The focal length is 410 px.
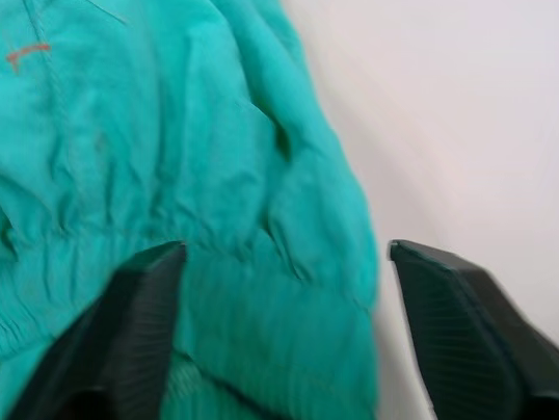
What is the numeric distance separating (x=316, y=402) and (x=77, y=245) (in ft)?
0.24

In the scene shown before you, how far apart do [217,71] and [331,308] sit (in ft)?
0.28

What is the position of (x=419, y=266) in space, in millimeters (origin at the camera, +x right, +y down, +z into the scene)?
(30, 12, 88)

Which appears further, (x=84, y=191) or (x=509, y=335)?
(x=84, y=191)

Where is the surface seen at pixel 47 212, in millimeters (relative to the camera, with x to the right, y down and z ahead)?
(-64, 1, 110)

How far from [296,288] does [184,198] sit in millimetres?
42

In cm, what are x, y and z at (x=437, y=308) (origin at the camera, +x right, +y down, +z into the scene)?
(3.0, 1.9, 7.9)

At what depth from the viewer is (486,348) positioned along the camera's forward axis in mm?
65

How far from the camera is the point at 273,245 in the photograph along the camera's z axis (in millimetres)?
109

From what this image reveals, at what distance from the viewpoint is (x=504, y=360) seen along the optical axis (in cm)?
6.3

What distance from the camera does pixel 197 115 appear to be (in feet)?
0.41

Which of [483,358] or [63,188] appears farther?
[63,188]

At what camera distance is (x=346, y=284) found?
10.2 centimetres

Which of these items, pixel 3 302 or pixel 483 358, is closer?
pixel 483 358

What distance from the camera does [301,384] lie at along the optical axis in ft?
0.30

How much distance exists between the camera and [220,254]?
0.11 metres

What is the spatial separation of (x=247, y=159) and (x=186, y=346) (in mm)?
54

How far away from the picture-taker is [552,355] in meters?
0.06

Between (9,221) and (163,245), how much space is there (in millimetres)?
51

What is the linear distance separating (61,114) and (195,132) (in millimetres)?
40

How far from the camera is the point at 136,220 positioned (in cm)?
11.5
